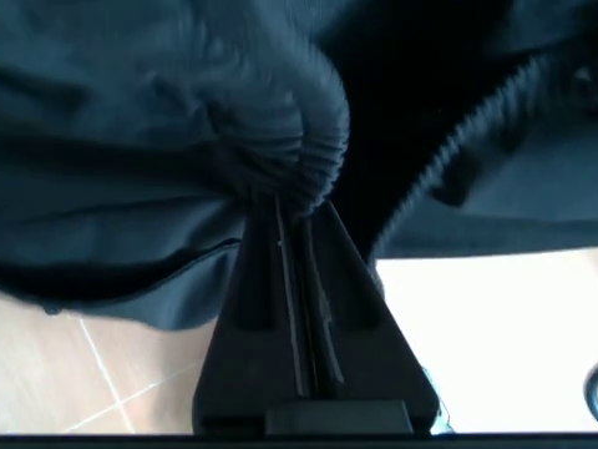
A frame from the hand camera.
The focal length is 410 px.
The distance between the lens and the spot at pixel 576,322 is 1.425m.
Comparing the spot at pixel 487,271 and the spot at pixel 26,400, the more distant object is the spot at pixel 487,271.
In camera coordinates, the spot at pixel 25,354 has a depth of 1.119m.
